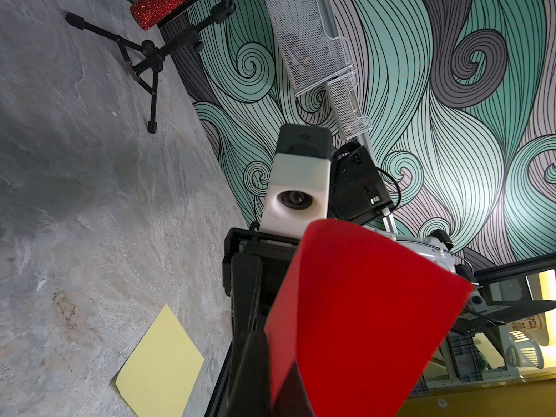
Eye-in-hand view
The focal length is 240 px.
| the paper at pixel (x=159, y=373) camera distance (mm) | 328 |
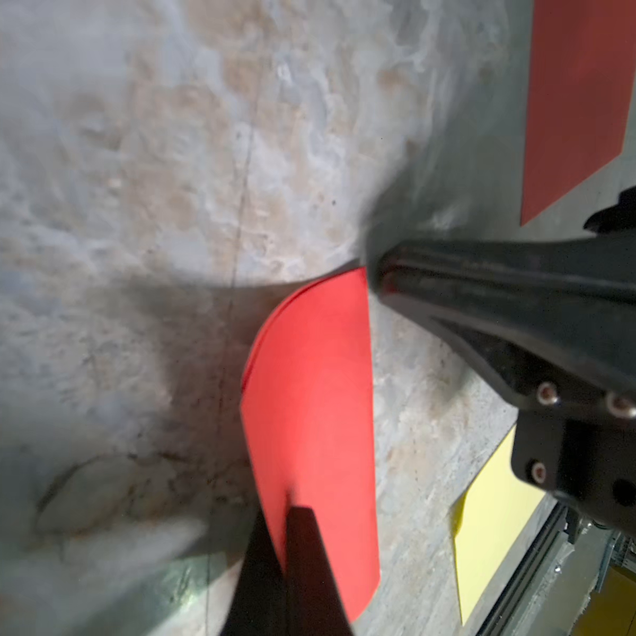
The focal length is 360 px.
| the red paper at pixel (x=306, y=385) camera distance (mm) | 95 |
